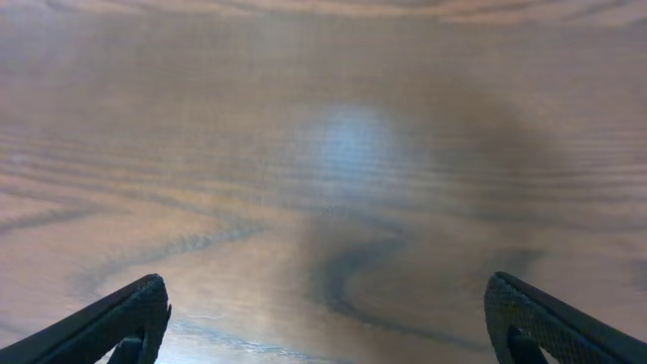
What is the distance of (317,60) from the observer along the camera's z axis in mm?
247

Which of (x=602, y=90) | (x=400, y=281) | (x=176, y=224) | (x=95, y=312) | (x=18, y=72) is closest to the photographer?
(x=95, y=312)

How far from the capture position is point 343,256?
7.35 inches

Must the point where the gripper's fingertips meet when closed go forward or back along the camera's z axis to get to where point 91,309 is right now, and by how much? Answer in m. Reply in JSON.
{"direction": "back", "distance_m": 0.021}

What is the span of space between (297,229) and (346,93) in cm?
10.3

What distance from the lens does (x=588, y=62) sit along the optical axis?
9.10 inches

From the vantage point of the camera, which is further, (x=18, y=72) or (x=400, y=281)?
(x=18, y=72)

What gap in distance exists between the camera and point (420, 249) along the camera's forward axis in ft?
0.609

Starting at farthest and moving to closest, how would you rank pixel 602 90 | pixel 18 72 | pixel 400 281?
pixel 18 72 → pixel 602 90 → pixel 400 281

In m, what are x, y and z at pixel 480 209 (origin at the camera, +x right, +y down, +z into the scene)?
(0.094, 0.017, 0.193)

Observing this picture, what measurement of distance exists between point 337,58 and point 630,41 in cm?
21.2

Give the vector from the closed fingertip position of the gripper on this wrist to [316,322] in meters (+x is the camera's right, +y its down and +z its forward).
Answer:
(-0.002, 0.040, 0.079)

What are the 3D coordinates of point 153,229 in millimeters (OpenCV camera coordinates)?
(-103, 30, 200)

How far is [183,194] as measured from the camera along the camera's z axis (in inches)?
8.20

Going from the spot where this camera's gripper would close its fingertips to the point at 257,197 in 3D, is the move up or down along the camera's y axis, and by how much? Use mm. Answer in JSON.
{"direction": "up", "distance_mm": 24}

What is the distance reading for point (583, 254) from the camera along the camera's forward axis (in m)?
0.179

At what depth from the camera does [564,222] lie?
0.186 metres

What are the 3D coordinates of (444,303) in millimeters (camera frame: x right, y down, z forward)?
(66, 65, 173)

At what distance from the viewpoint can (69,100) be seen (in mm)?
246

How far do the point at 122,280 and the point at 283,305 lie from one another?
0.095 metres

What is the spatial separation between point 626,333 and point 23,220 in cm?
34.9

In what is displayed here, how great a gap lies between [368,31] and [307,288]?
0.645ft

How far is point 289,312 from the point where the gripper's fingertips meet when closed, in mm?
90

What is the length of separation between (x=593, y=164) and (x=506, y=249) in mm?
82

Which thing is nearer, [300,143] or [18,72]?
[300,143]

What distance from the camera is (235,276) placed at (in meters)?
0.186

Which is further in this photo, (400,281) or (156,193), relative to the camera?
(156,193)
